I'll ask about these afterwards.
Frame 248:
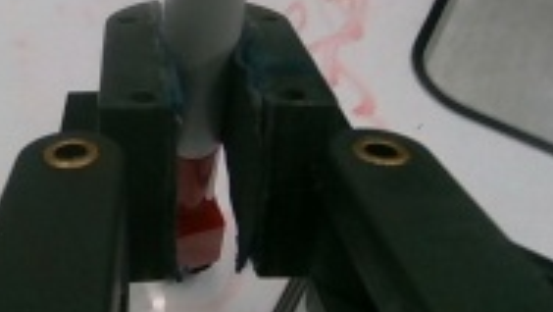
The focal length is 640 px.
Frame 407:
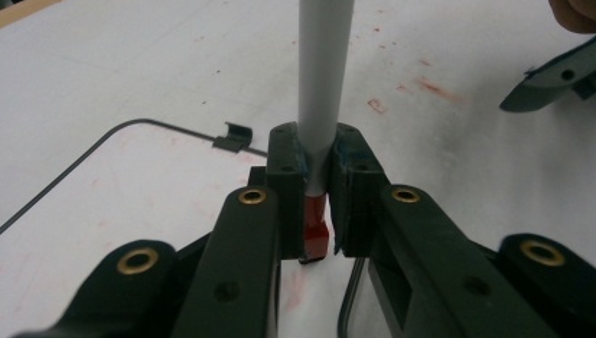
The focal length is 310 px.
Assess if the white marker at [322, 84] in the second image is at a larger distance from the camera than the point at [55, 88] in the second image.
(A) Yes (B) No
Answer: B
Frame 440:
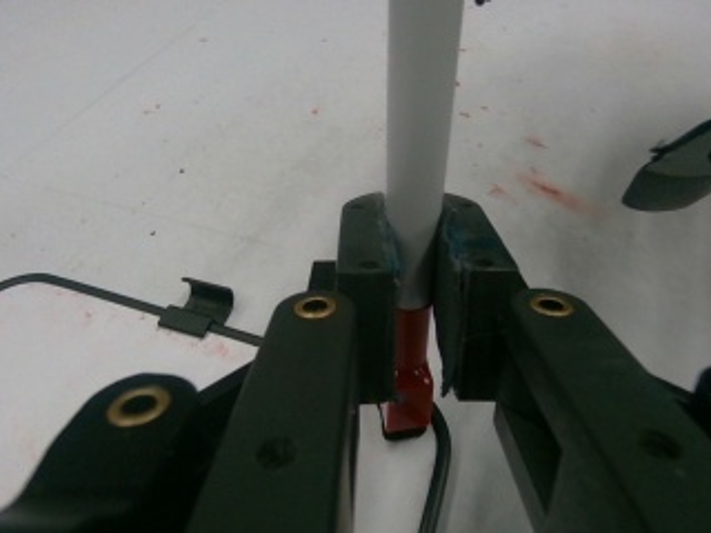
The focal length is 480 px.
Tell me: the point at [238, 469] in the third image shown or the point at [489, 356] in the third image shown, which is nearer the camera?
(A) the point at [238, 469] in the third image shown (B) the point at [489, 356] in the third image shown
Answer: A
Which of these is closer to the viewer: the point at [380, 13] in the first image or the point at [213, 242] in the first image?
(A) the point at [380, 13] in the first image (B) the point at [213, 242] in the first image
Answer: B
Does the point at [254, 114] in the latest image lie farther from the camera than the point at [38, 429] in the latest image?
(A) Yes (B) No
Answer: A
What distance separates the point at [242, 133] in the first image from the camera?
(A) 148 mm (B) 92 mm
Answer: B
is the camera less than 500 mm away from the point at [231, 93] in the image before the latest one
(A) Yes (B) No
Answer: A
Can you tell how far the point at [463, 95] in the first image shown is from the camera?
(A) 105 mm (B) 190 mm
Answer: B
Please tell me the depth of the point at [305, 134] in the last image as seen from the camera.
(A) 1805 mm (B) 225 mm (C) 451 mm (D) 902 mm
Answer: B
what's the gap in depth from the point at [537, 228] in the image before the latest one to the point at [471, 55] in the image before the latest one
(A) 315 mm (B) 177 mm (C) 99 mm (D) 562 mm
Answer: C
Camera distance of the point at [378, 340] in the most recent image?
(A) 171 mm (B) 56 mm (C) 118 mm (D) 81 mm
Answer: D
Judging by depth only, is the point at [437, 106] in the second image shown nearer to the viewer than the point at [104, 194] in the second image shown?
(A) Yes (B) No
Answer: B
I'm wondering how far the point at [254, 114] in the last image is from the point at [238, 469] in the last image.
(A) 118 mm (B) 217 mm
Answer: B
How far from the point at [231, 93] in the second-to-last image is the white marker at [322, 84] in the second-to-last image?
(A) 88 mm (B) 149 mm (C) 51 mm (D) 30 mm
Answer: B
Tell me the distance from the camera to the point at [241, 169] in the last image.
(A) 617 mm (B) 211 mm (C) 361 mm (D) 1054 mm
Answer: B
